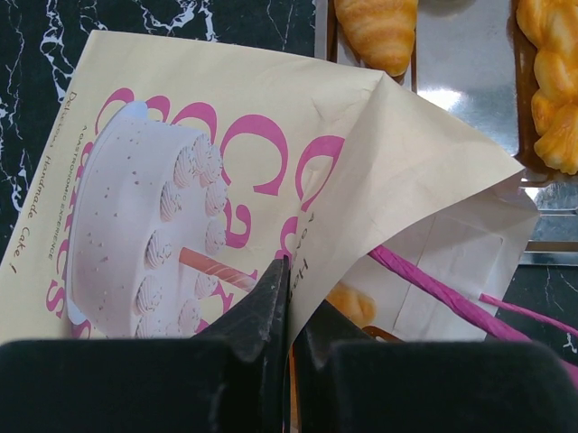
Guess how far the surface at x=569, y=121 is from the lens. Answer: 28.4 cm.
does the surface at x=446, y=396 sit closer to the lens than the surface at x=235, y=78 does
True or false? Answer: True.
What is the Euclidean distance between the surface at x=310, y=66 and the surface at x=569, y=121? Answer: 23.7 cm.
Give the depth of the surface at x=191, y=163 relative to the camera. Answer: 17.3 cm.
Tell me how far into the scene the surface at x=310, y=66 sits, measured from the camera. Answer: 15.6 cm.
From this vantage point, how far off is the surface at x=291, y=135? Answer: 15.5 cm.
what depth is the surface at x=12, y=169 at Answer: 38.4 cm.
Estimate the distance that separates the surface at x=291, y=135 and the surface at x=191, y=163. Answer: 4.8 cm.
